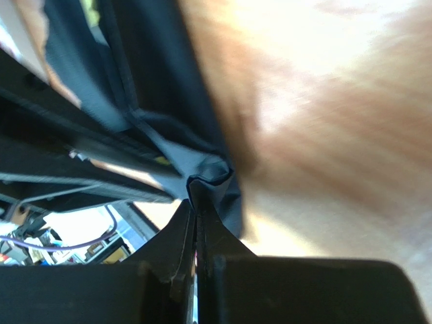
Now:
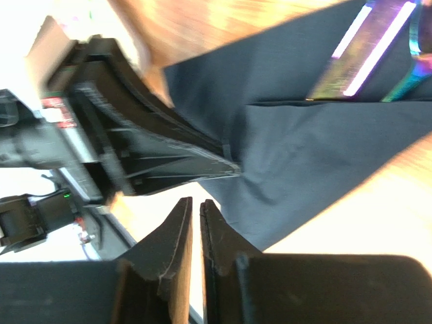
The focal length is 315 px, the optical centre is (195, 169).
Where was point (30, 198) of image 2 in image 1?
hidden
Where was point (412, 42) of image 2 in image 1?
out of view
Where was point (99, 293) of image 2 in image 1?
on the gripper
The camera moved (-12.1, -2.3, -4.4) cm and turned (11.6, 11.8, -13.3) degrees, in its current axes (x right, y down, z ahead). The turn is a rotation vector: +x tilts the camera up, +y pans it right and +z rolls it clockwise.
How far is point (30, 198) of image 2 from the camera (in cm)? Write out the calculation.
In image 1: hidden, so can't triangulate
Depth by eye ≈ 53.8 cm
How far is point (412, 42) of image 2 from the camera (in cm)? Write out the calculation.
In image 1: out of view, so can't triangulate
Depth by eye ≈ 13.3 cm
